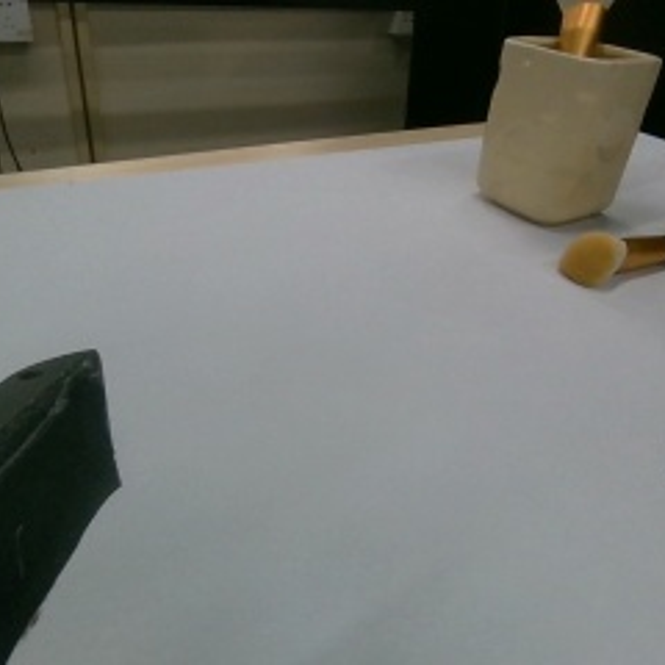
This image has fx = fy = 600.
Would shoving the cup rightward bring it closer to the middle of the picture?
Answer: no
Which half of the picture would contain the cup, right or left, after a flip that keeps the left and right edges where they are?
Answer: right
